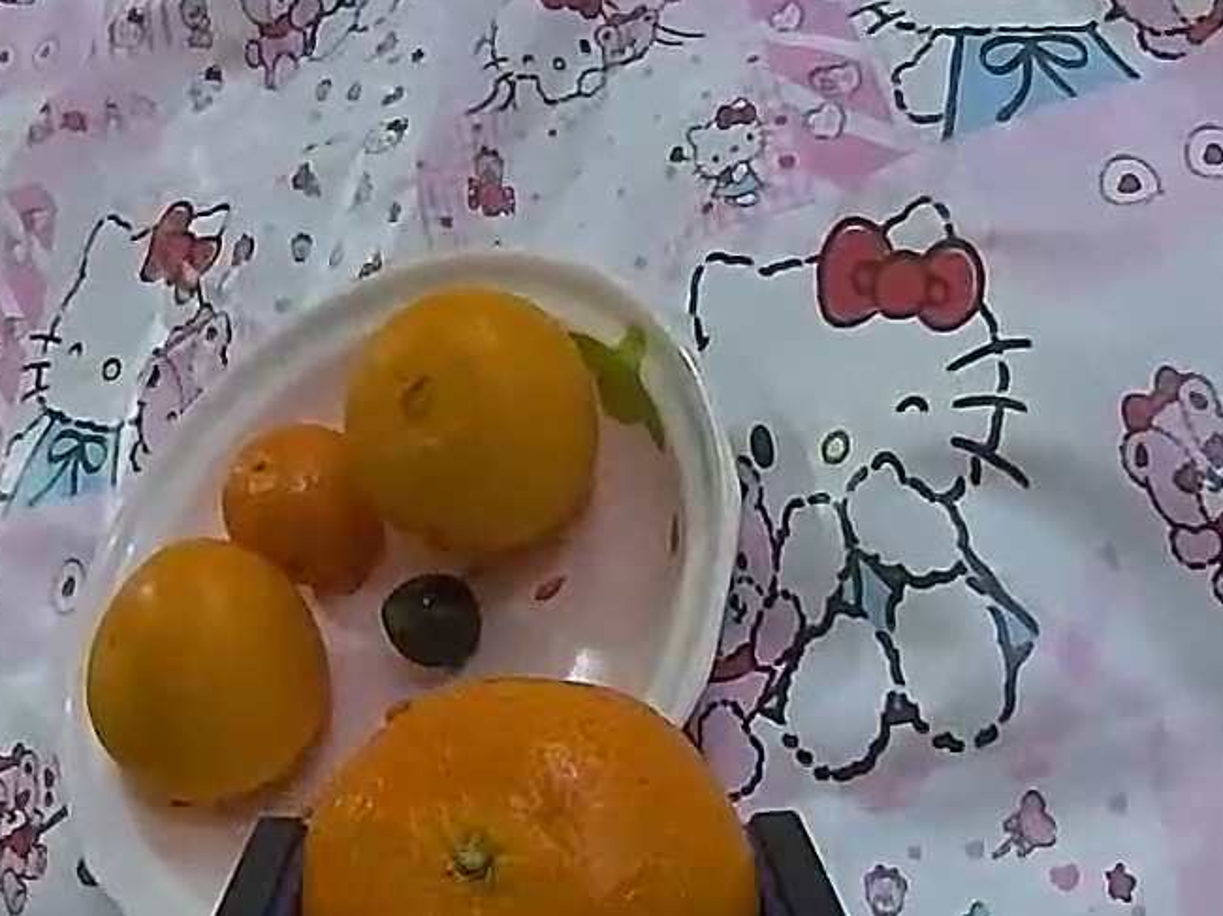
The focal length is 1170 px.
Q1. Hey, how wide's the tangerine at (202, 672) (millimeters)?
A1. 61 mm, roughly.

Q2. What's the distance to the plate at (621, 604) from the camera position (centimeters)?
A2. Close to 26 cm.

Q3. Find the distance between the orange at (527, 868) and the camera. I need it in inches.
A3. About 4 in from the camera.

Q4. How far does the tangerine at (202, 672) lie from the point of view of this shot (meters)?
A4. Around 0.26 m.

